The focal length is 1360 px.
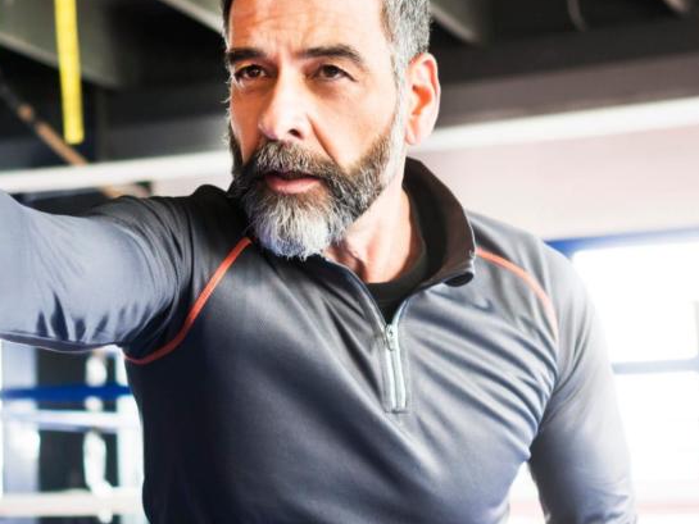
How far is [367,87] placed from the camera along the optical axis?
1.25m

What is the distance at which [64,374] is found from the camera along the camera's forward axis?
289 inches

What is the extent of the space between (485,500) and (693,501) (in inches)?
138

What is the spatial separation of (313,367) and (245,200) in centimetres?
16

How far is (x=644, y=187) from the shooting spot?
8.54m

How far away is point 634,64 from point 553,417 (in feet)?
19.0

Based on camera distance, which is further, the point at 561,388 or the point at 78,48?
the point at 78,48

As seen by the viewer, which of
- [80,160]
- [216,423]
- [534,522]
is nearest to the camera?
[216,423]

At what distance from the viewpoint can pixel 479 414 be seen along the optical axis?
1294 millimetres

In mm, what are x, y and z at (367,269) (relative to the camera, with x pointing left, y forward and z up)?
(-17, 1317, -8)

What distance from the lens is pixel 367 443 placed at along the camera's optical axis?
4.01 feet

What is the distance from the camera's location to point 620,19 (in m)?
7.05

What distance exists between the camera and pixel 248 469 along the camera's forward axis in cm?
120

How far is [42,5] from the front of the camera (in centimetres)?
710

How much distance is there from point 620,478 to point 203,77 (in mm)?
6506

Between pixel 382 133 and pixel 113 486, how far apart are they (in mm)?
6053

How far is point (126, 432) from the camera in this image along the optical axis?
7534mm

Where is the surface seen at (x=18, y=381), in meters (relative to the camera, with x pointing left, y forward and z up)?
(1.97, 7.98, -0.71)

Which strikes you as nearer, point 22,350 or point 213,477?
point 213,477

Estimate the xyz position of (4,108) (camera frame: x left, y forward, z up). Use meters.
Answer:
(2.05, 8.02, 0.92)

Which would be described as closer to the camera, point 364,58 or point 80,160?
point 364,58

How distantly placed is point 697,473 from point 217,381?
7.49 meters

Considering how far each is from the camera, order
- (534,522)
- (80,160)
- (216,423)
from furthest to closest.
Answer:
(80,160) → (534,522) → (216,423)
